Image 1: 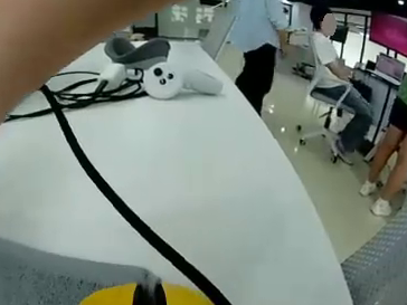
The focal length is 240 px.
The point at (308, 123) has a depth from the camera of 2.746 m.
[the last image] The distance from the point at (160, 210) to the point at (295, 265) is 0.107 m.
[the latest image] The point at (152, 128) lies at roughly 0.285 m from the camera.
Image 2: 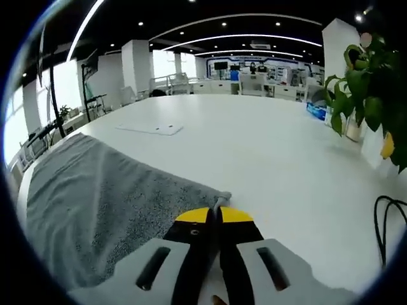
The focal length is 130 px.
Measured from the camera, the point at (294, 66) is 4.760 m away.
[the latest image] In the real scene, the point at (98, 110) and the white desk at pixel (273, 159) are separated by 2.643 m, point to point.
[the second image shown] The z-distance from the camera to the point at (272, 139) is 0.248 m.
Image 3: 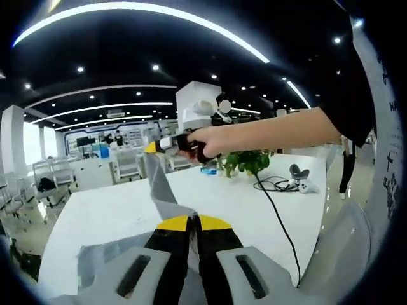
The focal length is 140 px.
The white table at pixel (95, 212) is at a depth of 0.501 m.
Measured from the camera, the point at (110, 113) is 4.987 m away.
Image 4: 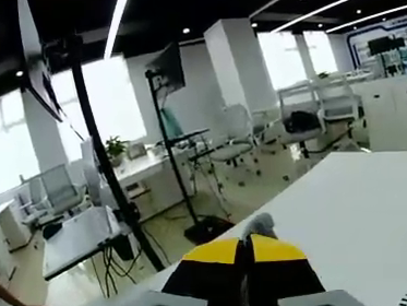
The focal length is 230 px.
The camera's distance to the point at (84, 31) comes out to 3.118 m.
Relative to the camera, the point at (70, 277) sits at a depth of 2.011 m.
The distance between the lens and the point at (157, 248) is 2.117 m.
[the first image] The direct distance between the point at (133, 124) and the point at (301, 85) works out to 4.747 m.
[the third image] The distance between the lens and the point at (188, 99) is 3.709 m.
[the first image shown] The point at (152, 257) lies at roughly 0.133 m from the camera.
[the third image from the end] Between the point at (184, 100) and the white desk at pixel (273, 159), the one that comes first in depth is the white desk at pixel (273, 159).
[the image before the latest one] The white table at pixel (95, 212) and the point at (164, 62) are 3.272 m apart.
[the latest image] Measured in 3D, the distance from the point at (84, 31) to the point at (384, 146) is 4.607 m.
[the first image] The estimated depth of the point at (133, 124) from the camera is 0.292 m.
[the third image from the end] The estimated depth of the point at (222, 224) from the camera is 0.081 m.
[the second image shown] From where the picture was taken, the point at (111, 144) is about 0.271 m away.
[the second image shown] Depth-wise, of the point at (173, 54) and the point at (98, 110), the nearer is the point at (98, 110).
